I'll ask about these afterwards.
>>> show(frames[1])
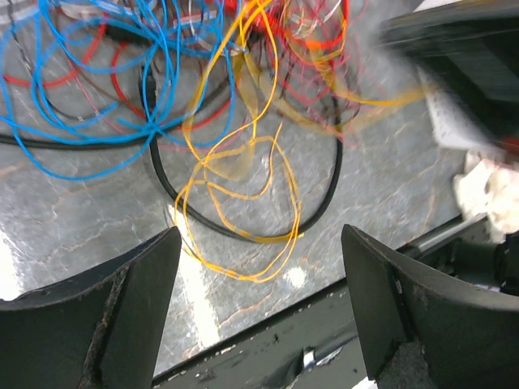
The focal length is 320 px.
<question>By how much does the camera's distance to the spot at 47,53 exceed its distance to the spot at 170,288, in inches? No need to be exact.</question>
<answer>4in</answer>
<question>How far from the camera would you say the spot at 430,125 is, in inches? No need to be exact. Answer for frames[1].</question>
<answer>18in</answer>
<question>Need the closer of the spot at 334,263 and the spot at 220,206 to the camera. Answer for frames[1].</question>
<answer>the spot at 220,206</answer>
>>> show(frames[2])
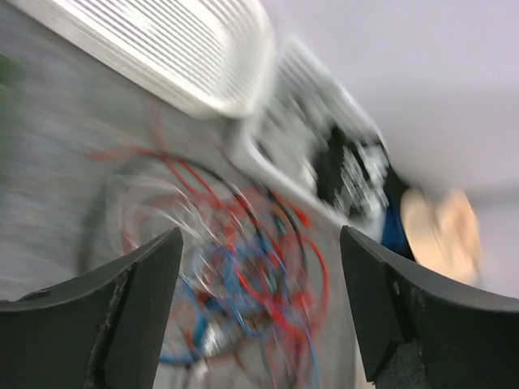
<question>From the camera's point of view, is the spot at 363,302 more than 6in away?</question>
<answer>nope</answer>
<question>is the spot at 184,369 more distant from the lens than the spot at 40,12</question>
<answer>yep</answer>
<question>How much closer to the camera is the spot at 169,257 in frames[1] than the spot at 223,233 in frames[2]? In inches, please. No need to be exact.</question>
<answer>14in</answer>
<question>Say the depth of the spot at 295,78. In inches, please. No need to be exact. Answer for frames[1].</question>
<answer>13in</answer>
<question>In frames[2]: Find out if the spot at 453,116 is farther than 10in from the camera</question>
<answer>yep</answer>
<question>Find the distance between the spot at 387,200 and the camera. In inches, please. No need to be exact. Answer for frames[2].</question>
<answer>29in</answer>
